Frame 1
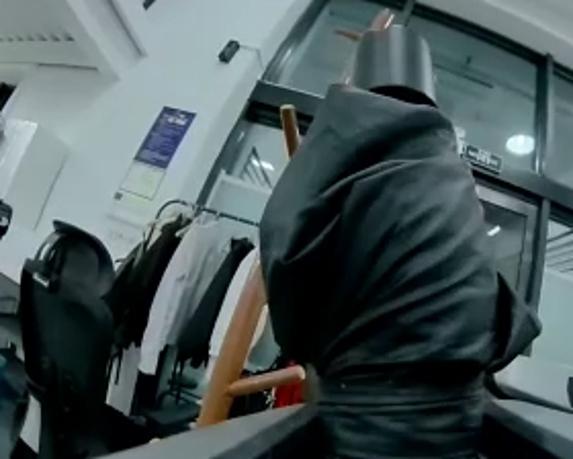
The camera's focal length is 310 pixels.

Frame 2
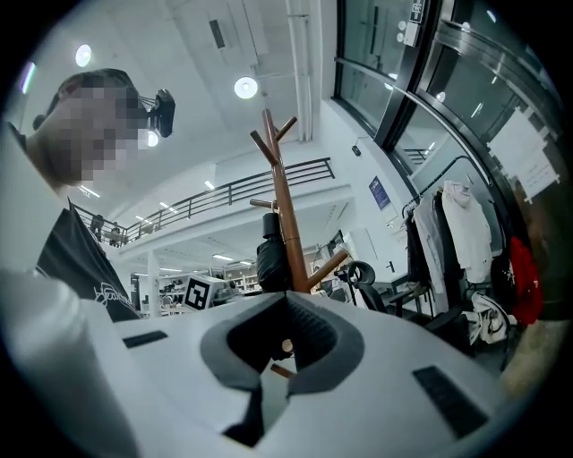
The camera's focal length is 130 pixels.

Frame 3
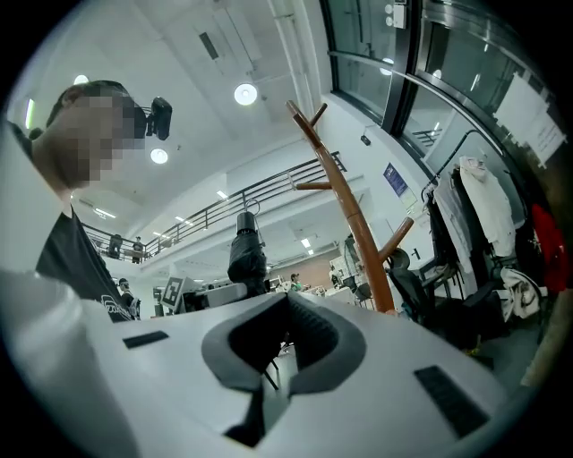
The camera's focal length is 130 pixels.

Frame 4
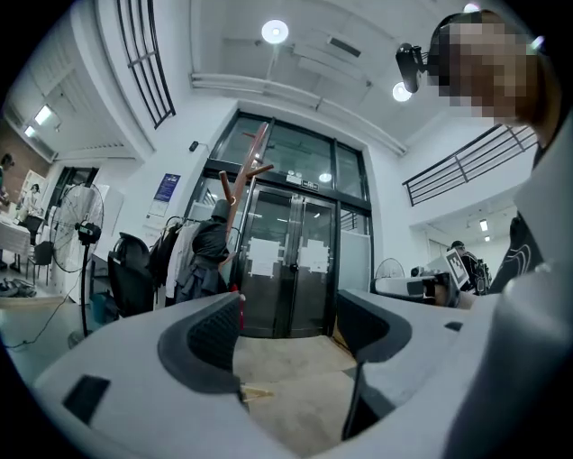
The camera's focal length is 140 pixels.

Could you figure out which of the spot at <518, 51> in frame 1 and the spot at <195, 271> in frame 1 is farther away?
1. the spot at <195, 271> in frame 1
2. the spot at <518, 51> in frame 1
2
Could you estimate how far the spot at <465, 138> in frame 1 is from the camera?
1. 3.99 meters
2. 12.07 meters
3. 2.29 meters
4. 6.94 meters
3
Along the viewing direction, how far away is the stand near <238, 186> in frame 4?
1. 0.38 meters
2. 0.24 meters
1
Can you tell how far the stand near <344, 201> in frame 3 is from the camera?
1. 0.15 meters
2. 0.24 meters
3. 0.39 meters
2
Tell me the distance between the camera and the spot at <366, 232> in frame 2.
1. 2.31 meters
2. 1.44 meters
1
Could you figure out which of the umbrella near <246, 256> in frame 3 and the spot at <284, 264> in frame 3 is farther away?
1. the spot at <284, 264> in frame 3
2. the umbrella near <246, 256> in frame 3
1
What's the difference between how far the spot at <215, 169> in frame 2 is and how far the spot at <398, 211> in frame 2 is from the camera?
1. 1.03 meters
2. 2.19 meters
2
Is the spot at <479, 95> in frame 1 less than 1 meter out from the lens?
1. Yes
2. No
2
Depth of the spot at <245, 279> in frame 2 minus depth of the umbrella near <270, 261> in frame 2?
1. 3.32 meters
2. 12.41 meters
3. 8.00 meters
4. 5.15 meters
4
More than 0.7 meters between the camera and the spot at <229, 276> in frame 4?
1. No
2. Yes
2
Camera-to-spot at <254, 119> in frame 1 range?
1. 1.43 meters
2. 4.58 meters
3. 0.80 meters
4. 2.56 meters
4
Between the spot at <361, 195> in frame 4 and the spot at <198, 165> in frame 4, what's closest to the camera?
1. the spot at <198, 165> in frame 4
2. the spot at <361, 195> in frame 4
1
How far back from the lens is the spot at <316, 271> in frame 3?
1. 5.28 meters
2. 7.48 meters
1
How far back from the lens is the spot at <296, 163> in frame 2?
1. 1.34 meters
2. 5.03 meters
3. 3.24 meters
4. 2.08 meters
3
